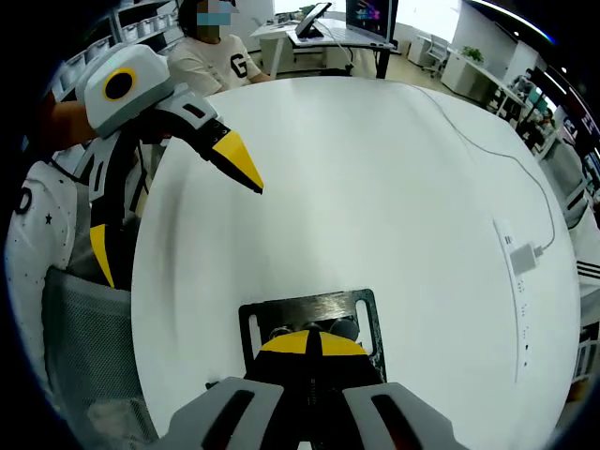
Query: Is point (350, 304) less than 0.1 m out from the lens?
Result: no
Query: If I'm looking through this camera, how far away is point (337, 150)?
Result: 0.271 m
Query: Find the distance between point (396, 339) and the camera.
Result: 0.174 m
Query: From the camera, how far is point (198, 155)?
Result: 0.282 m
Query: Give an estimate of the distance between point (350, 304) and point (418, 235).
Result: 0.134 m
